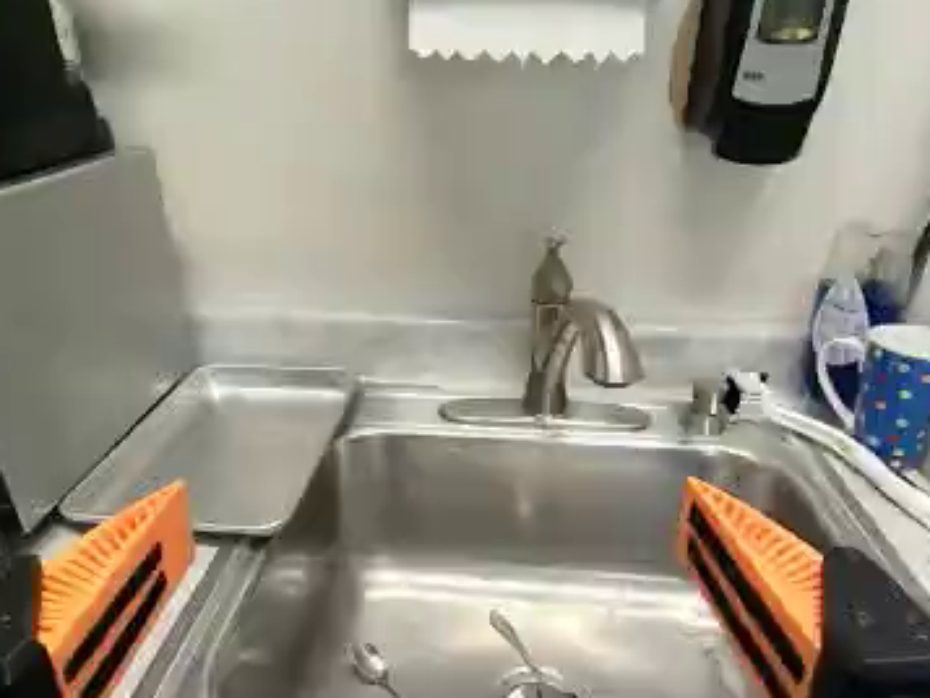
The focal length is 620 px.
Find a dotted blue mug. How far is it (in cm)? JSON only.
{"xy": [913, 368], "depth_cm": 61.3}
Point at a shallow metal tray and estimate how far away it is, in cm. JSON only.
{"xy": [246, 433], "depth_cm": 76.8}
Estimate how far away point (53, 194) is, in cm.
56.8
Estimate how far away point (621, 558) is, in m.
0.766
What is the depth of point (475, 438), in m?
0.751
